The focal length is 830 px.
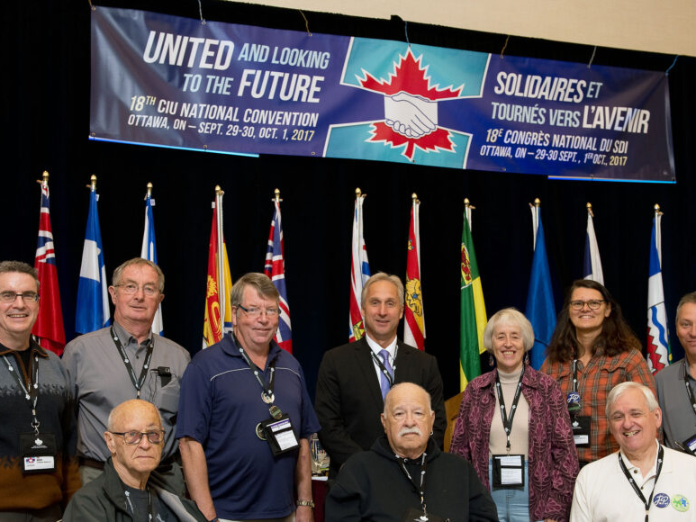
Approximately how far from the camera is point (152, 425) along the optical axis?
2737 millimetres

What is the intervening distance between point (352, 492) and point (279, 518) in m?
0.43

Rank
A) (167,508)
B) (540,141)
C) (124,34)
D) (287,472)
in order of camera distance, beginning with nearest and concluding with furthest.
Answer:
(167,508), (287,472), (124,34), (540,141)

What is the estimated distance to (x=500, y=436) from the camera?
3.54 metres

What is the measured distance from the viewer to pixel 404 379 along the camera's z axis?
3.71 meters

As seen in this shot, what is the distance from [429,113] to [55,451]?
369 cm

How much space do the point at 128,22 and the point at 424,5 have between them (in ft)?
7.39

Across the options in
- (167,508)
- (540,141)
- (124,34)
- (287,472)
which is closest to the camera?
(167,508)

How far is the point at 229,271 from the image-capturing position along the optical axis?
533cm

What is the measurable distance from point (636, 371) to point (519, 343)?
59 cm

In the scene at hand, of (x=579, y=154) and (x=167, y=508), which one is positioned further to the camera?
(x=579, y=154)

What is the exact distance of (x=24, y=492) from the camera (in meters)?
2.91

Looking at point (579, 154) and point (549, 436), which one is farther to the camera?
point (579, 154)

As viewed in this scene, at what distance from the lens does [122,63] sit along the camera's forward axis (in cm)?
515

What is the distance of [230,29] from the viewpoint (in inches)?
213

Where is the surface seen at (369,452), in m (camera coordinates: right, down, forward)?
(0.08, 0.71, 3.08)

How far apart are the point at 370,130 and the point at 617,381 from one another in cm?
262

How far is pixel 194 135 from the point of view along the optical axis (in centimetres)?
532

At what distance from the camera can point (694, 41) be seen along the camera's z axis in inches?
274

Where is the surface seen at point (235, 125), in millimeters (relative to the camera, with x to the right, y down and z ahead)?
(-730, -880, 5407)

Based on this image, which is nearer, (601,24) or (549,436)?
(549,436)

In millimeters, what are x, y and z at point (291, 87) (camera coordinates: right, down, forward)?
(-377, -1153, 5538)

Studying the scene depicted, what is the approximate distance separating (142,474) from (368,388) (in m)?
1.21
